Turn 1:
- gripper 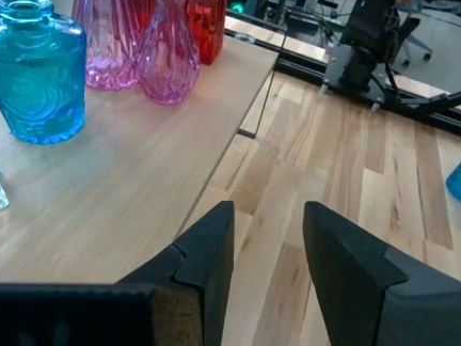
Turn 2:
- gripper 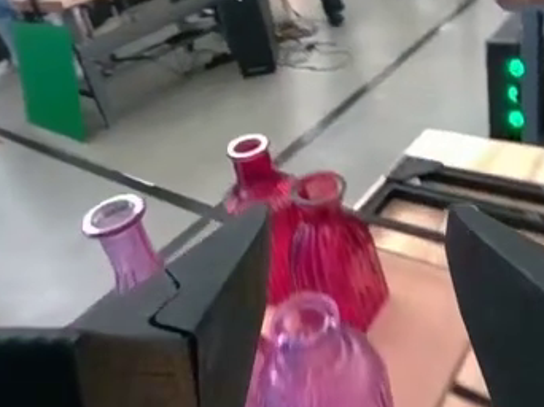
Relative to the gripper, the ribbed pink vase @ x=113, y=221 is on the left.
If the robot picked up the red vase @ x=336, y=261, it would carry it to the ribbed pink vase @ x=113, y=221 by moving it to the left in the frame.
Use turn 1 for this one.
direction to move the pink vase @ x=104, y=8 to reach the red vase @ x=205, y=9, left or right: right
